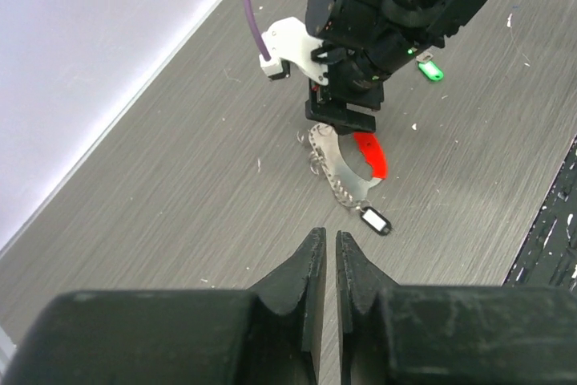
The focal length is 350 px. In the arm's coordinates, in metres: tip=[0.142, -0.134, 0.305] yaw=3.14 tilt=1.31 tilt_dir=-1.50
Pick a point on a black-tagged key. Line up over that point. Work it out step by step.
Black-tagged key: at (373, 220)
Where the gripper would land: (393, 309)
Error right in the image ≈ -0.017 m
Error up in the image ≈ 0.112 m
Image right, in the arm's axes = (cos(yaw), sin(yaw)) = (cos(3.14), sin(3.14)) = (-1.000, 0.002)
Image up, in the arm's axes = (-sin(yaw), cos(yaw)) = (-0.002, -1.000)
Move = error right * image right + error up * image up = -0.017 * (-1.000, 0.002) + 0.112 * (-0.002, -1.000) = (0.017, -0.112) m
Target = tip + move = (0.142, -0.134) + (0.017, -0.112) = (0.159, -0.246) m
Distance to move = sqrt(0.017^2 + (-0.112)^2) = 0.113 m
Lined up to begin with (within 0.02 m)? 0.113 >= 0.02, so no
